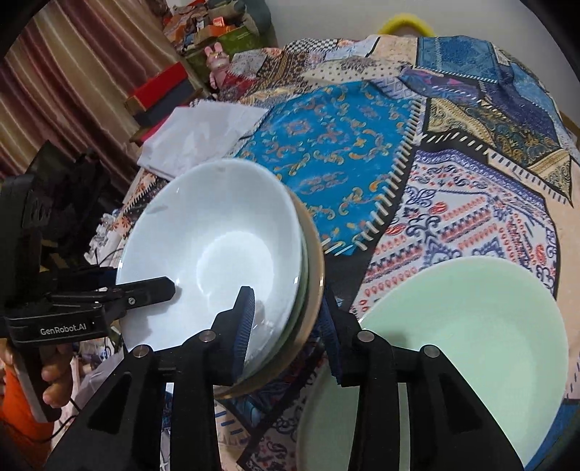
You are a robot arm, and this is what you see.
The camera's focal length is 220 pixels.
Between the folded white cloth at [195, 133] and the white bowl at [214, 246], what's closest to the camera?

white bowl

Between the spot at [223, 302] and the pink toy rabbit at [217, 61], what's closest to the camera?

spot at [223, 302]

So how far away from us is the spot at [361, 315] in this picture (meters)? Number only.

0.134

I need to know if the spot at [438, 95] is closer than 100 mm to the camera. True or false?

False

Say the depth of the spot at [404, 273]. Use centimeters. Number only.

13.3

